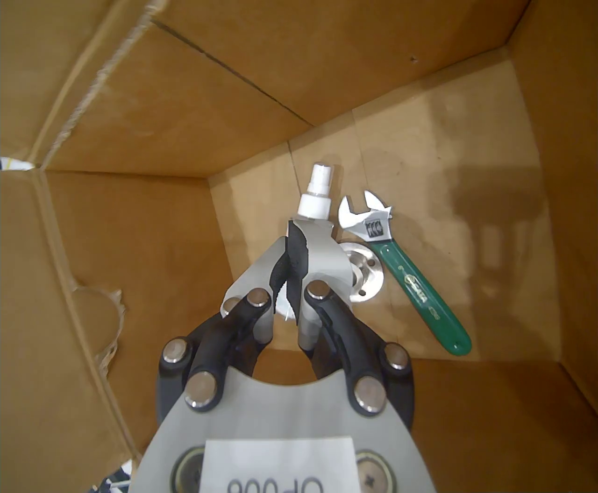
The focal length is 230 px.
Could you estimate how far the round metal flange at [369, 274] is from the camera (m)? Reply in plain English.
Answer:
The estimated depth of the round metal flange at [369, 274] from the camera is 0.188 meters.
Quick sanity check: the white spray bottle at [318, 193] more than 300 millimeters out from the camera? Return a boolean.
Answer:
false
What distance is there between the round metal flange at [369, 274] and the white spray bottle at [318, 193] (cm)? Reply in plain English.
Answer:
The actual distance between the round metal flange at [369, 274] and the white spray bottle at [318, 193] is close to 8.0 centimeters.
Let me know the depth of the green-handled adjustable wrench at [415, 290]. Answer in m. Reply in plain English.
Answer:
Relative to the camera, the green-handled adjustable wrench at [415, 290] sits at a depth of 0.170 meters.
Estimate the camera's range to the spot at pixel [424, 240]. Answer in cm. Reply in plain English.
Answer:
From the viewpoint of this photo, the spot at pixel [424, 240] is 16.8 centimeters away.
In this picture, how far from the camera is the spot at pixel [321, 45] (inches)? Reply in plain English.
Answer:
The spot at pixel [321, 45] lies at roughly 4.0 inches from the camera.
